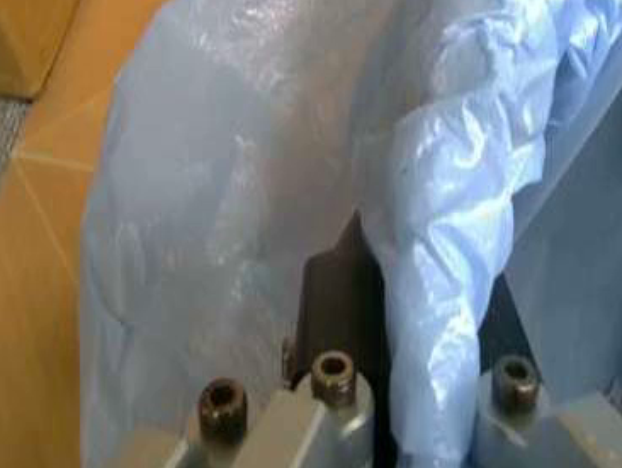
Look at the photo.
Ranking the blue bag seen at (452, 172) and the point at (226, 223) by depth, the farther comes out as the point at (226, 223).
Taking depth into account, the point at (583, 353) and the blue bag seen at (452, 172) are 19 centimeters apart.
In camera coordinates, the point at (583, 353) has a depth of 26 centimeters.
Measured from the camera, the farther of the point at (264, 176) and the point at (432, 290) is the point at (264, 176).
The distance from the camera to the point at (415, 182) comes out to 10 centimeters.
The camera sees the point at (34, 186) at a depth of 49 centimeters.
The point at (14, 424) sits 41 centimeters from the camera.
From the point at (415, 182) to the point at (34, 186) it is 47 centimeters.
